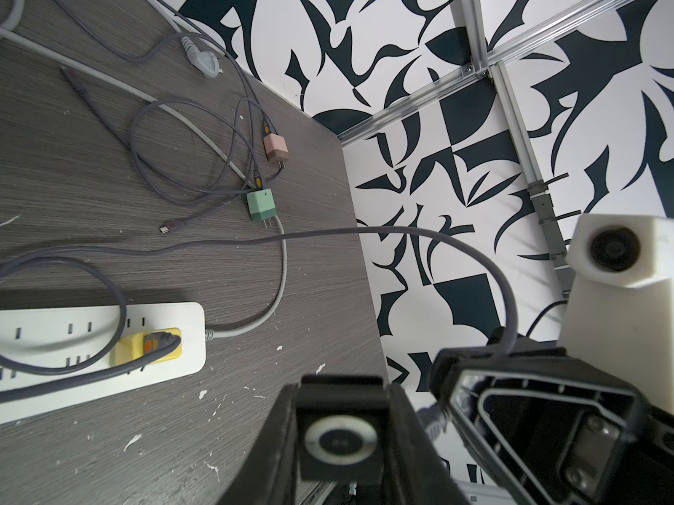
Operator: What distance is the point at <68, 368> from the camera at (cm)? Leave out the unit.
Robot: 22.0
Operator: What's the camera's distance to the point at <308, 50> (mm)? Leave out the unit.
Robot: 584
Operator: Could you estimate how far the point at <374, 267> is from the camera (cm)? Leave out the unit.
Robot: 86.1
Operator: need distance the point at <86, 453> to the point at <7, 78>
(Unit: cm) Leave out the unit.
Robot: 32.0
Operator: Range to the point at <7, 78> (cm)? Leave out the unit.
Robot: 25.0
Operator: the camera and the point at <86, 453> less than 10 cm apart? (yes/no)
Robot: no
